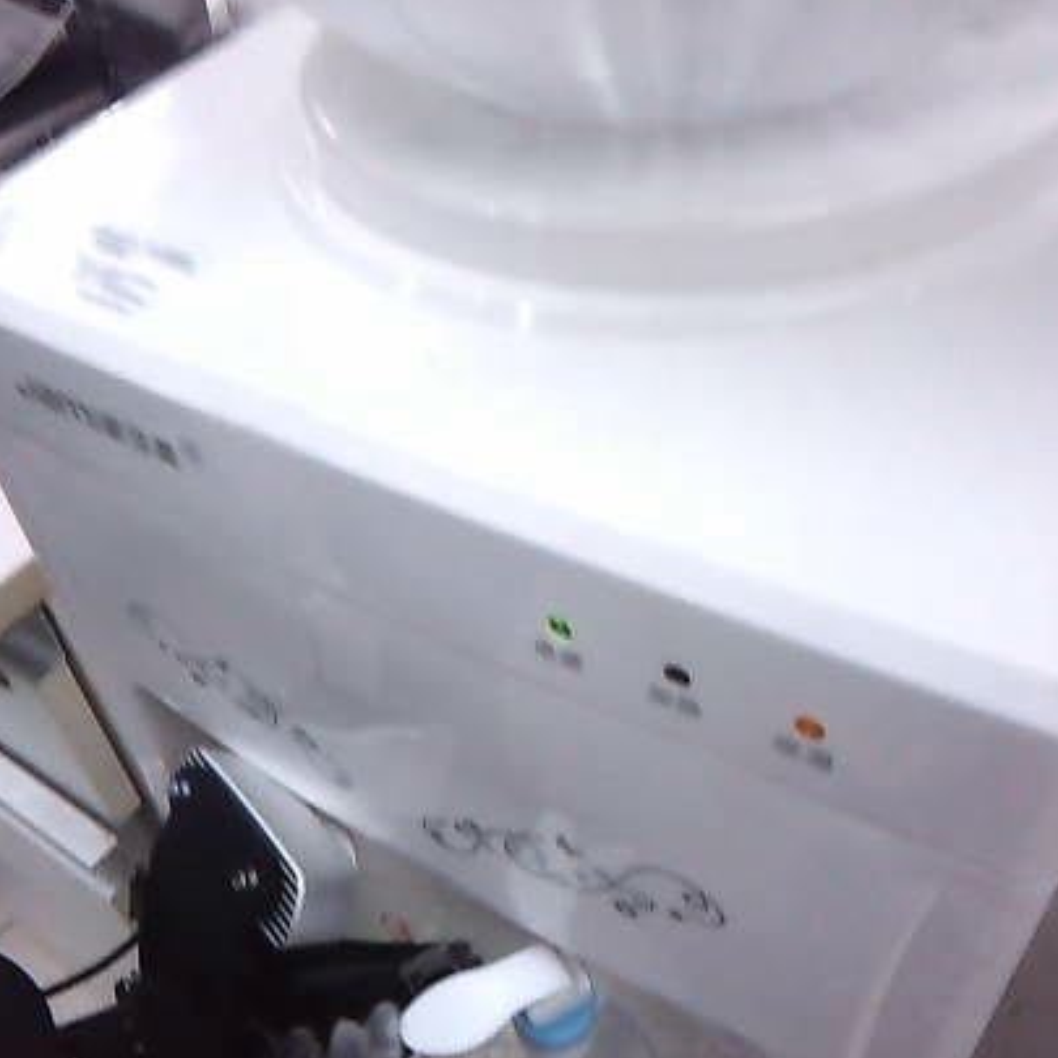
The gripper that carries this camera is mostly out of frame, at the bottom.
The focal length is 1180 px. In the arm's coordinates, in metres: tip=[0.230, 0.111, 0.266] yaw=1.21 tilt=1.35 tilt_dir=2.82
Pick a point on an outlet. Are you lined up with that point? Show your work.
Outlet: pixel (560, 1017)
Spot straight below the gripper: below the image
Gap right in the image ≈ 0.011 m
Gap up in the image ≈ 0.109 m
Image right, in the arm's axes = (cos(yaw), sin(yaw)) = (cos(1.21), sin(1.21)) = (0.353, 0.936)
Image up, in the arm's axes = (-sin(yaw), cos(yaw)) = (-0.936, 0.353)
Move = gap right × image right + gap up × image up = 0.011 × (0.353, 0.936) + 0.109 × (-0.936, 0.353) = (-0.098, 0.049) m
Goal = tip + move = (0.230, 0.111) + (-0.098, 0.049) = (0.132, 0.160) m
Length of the move = √((-0.098)² + 0.049²) = 0.110 m
Lined up (within 0.02 m)? 0.110 ≥ 0.02, so no
